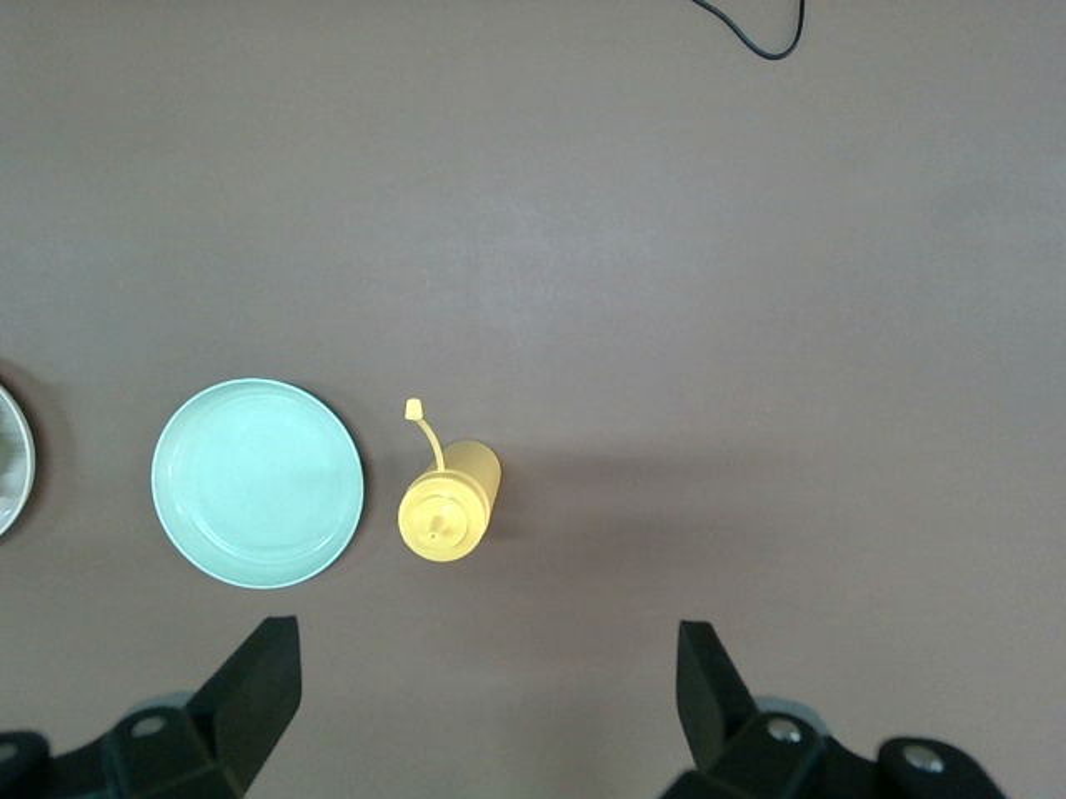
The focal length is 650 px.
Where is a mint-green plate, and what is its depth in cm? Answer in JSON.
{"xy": [257, 470], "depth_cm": 60.7}
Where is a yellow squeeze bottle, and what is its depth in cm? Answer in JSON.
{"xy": [445, 508], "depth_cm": 43.7}
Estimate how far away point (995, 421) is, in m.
0.603
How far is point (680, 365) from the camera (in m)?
0.601
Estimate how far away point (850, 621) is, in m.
0.623
